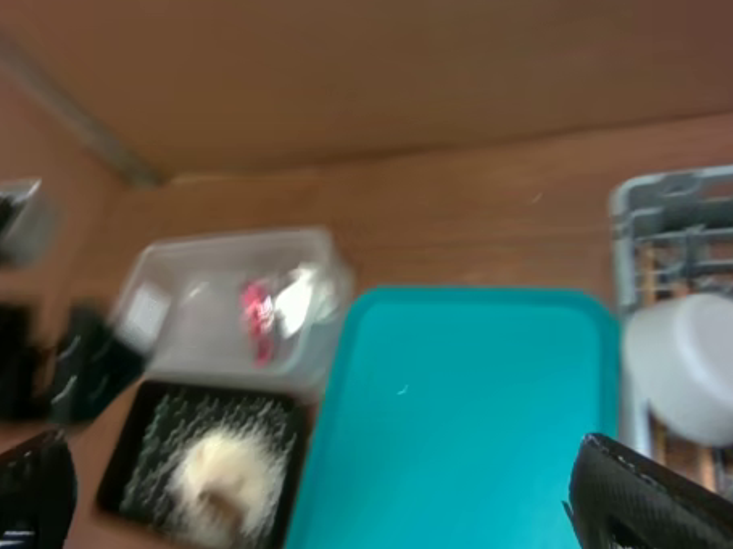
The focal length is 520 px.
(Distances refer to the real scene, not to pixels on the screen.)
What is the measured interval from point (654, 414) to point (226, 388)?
18.82 inches

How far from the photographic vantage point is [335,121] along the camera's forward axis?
0.766 meters

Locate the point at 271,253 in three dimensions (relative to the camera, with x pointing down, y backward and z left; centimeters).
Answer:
(-2.8, -70.0, 13.0)

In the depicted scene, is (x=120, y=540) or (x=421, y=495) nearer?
(x=421, y=495)

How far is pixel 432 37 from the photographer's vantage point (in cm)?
61.4

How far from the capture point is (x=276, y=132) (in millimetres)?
815

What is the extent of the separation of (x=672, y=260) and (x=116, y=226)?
93.6 centimetres

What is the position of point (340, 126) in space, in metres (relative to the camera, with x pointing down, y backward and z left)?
(-0.220, -0.775, 0.040)

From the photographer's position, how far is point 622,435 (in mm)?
479

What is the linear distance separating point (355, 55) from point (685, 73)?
37.0cm

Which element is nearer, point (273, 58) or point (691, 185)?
point (691, 185)

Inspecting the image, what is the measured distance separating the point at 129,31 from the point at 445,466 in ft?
2.248

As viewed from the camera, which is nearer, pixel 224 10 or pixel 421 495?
pixel 421 495

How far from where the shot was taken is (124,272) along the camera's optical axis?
92.0 cm

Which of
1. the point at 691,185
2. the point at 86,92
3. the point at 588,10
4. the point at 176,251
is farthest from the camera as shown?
the point at 86,92

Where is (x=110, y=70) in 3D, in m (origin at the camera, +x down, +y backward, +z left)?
(-0.315, -0.767, 0.393)

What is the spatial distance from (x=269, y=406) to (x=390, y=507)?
0.654 ft

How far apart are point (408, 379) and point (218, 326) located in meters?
0.309

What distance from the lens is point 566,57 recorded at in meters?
0.606

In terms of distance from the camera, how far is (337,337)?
0.660 metres

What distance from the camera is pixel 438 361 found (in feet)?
1.969

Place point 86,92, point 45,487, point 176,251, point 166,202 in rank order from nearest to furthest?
point 45,487, point 176,251, point 86,92, point 166,202

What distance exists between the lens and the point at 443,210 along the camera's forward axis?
71.5cm
